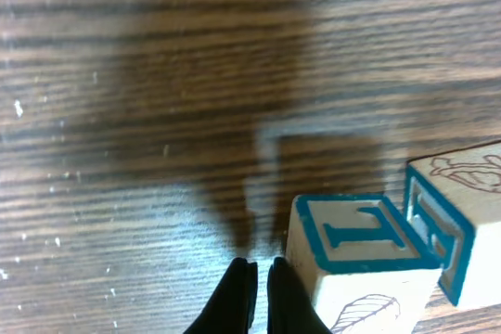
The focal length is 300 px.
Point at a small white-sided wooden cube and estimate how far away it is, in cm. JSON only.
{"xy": [477, 199], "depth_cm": 7.0}
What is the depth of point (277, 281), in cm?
7.3
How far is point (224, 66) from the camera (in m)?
0.071
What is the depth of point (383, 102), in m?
0.079
